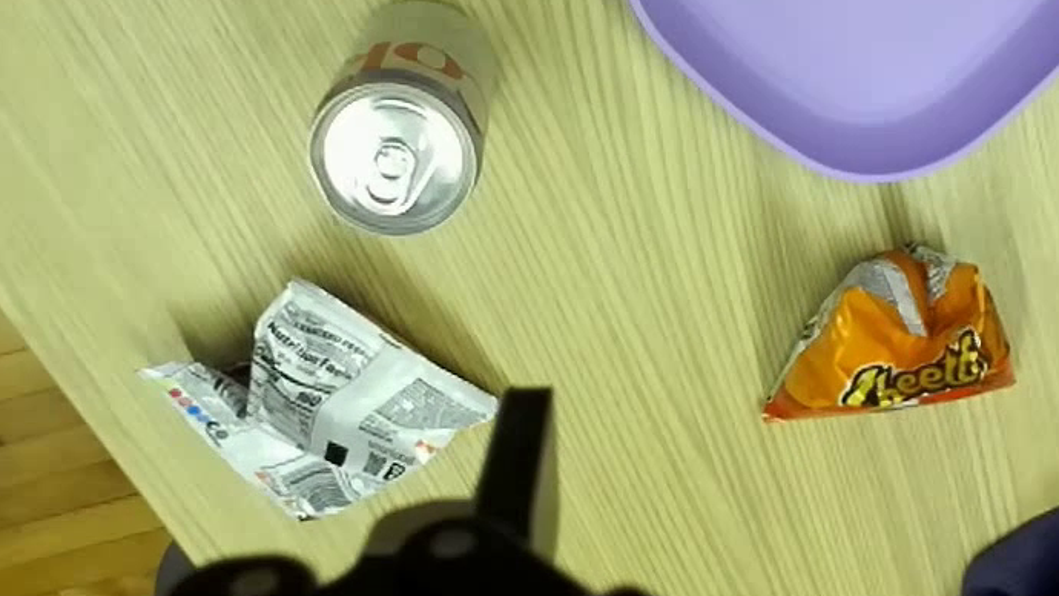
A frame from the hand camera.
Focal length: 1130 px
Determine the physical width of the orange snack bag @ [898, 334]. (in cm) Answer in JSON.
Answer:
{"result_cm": 8.3}
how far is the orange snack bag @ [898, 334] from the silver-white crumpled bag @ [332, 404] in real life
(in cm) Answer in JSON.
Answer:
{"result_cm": 24.8}
